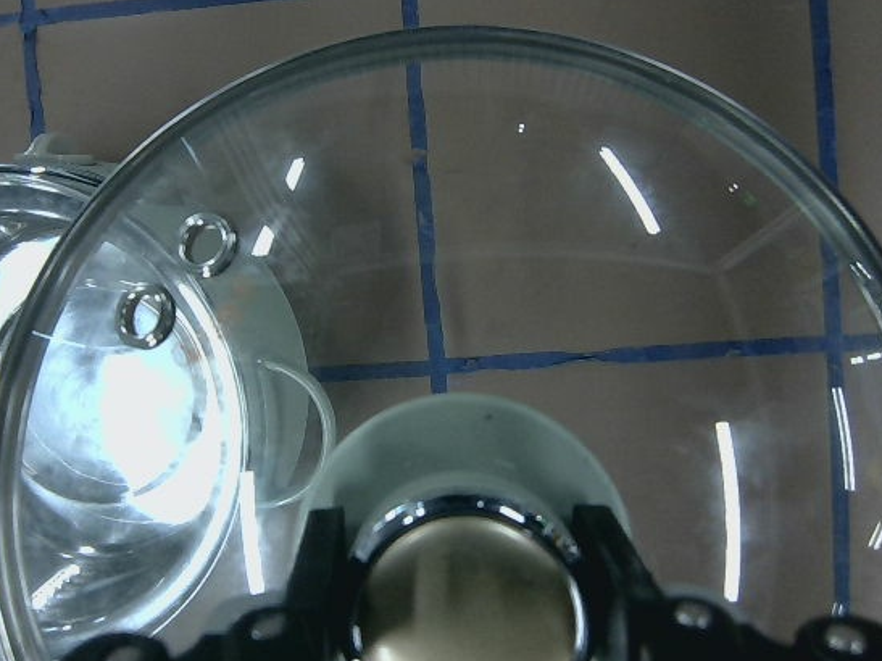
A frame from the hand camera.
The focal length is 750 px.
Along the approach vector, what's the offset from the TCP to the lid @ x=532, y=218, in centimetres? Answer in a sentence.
Moving straight along its axis, the tool tip reaches the level of the lid @ x=532, y=218 after 28.4 centimetres.
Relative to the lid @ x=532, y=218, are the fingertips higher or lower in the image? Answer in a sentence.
The fingertips are lower in the image.
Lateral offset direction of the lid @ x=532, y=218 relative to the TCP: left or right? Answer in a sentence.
The lateral correction needed for the lid @ x=532, y=218 is to the right.
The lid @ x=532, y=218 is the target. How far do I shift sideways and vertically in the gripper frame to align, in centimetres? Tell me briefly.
Go 6.3 centimetres right and 6.2 centimetres up.
